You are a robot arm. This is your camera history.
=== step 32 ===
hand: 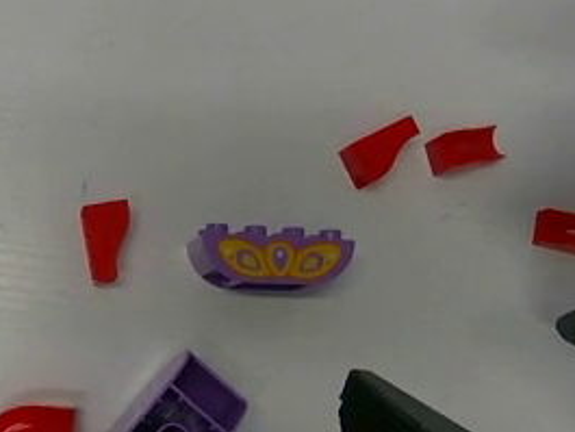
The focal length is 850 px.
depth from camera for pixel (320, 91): It's 15.4 inches away.
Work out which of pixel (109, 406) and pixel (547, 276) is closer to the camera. Pixel (109, 406) is closer to the camera.
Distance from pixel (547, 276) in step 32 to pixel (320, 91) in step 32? Roughly 5.2 inches.
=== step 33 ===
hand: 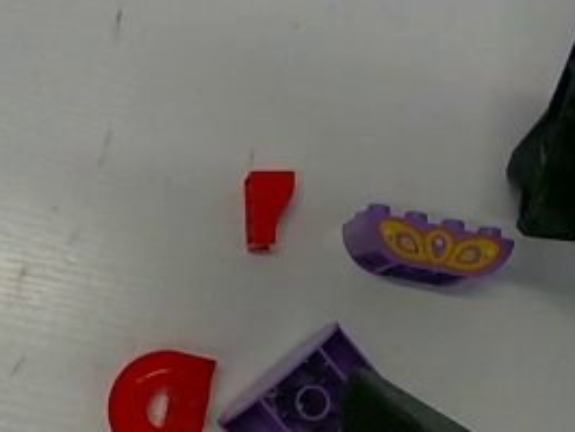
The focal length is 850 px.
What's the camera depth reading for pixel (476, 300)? I'd estimate 15.3 inches.
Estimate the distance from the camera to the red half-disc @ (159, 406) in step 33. 13.4 inches from the camera.
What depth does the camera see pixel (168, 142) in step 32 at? Somewhere near 14.4 inches.
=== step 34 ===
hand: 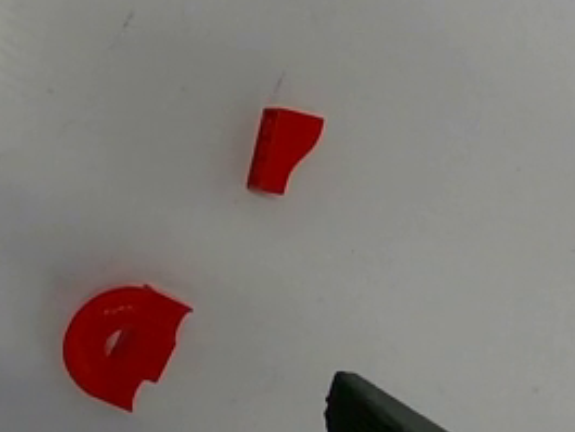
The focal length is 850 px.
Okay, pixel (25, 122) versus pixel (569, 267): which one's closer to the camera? Should be pixel (25, 122).
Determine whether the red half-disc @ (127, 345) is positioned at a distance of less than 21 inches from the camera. yes
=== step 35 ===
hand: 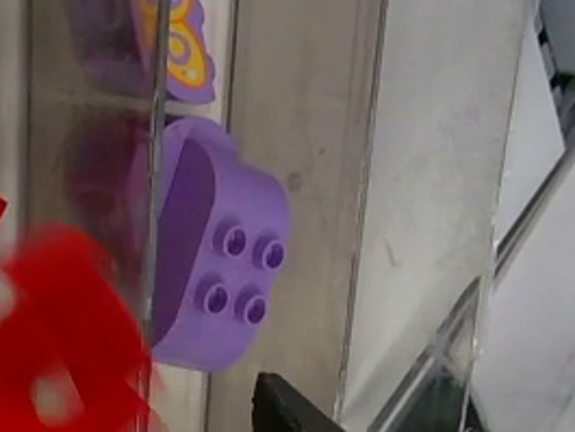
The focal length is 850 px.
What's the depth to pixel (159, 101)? Around 7.5 inches.
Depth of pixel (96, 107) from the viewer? Its depth is about 8.1 inches.
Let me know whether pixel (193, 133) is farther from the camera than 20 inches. no
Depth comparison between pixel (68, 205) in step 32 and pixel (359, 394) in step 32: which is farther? The more distant is pixel (68, 205) in step 32.
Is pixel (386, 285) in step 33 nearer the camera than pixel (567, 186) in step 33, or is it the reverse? Pixel (567, 186) in step 33 sits closer.
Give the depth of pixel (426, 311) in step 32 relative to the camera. Looks like 15.3 inches.
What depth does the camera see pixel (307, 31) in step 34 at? Close to 13.3 inches.
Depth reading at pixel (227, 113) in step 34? Its depth is about 12.9 inches.
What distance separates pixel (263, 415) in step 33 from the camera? The camera is 12.6 inches from pixel (263, 415) in step 33.
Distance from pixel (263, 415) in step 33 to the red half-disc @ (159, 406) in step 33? 1.8 inches or so.
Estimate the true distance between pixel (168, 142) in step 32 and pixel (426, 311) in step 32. Roughly 5.3 inches in a straight line.
